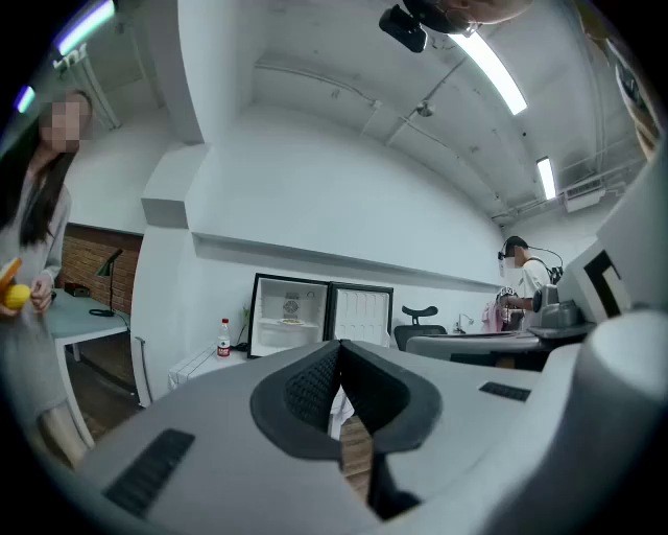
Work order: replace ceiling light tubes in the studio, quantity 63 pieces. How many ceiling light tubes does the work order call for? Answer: The work order calls for 63 pieces.
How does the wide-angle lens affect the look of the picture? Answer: The view is strongly curved like a fisheye, with dark corners around the edge.
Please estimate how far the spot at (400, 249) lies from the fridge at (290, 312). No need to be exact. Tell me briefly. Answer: Around 4 ft, point to point.
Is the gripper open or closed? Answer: It looks partly open, with a gap between the jaws.
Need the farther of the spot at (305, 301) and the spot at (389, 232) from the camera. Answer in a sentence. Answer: It's the spot at (389, 232).
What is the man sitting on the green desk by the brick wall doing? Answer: Nobody is sitting on that desk; it holds a lamp.
